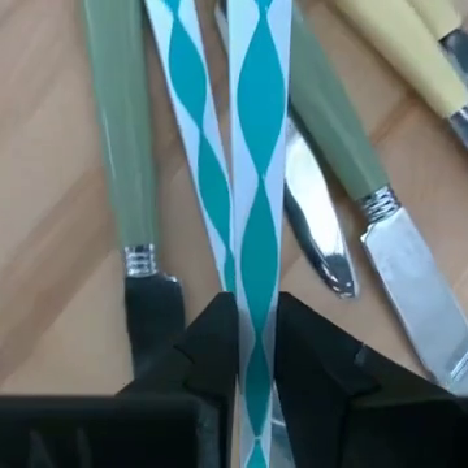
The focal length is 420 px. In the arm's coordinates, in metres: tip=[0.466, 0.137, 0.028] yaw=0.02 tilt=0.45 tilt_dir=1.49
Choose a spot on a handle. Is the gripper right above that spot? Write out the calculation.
Handle: pixel (254, 280)
Going straight down, the gripper lands at: (243, 300)
Offset right in the picture ~ -0.003 m
Offset up in the picture ~ 0.007 m
Picture right, in the arm's axes = (cos(yaw), sin(yaw)) = (cos(0.02), sin(0.02)) = (1.000, 0.020)
Picture up, in the arm's axes = (-sin(yaw), cos(yaw)) = (-0.020, 1.000)
Move = offset right * picture right + offset up * picture up = -0.003 * (1.000, 0.020) + 0.007 * (-0.020, 1.000) = (-0.003, 0.007) m
Target = tip + move = (0.466, 0.137) + (-0.003, 0.007) = (0.463, 0.144) m
Distance to move = sqrt((-0.003)**2 + 0.007**2) = 0.008 m
Lined up (within 0.02 m)? 0.008 < 0.02, so yes
